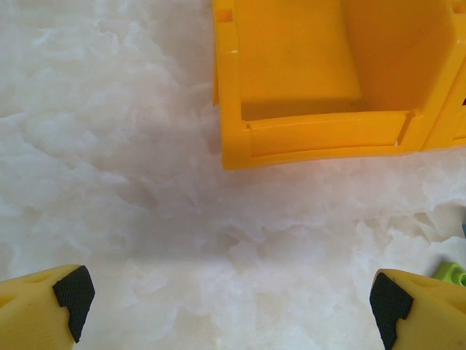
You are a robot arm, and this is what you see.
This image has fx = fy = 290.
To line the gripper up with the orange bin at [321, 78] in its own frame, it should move 7cm to the right and 5cm up.
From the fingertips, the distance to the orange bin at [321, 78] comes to 17cm.
